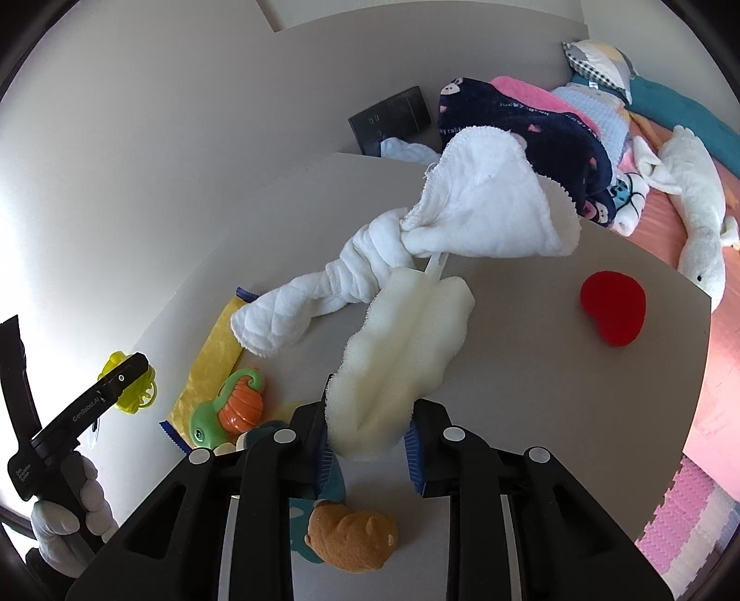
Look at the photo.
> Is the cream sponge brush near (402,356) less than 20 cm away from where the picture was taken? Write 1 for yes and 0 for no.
1
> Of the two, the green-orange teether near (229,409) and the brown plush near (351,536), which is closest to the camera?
brown plush
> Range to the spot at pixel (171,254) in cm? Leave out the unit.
29.5
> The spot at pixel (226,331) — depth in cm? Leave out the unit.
20.8
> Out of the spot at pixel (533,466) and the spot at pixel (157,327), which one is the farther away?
spot at pixel (157,327)
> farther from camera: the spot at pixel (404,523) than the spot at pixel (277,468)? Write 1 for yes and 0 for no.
1
